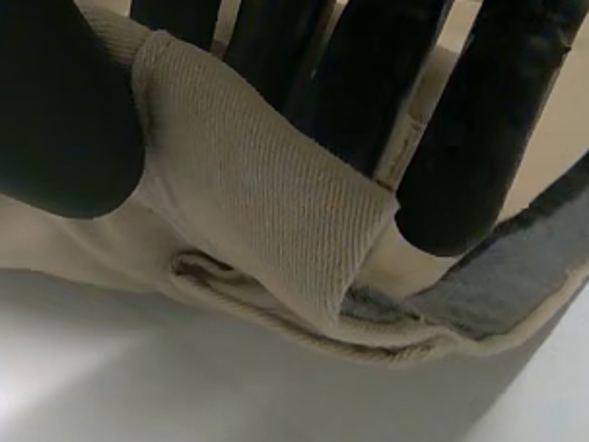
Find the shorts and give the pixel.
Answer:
(257, 189)

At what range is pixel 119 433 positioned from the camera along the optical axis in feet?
0.53

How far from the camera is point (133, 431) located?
164 mm

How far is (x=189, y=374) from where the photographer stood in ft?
0.59

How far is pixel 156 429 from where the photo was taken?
166mm

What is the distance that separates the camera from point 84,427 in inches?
6.35

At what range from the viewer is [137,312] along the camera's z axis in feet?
0.61

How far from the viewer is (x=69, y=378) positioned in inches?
6.62

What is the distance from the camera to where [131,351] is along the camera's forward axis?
0.584 feet
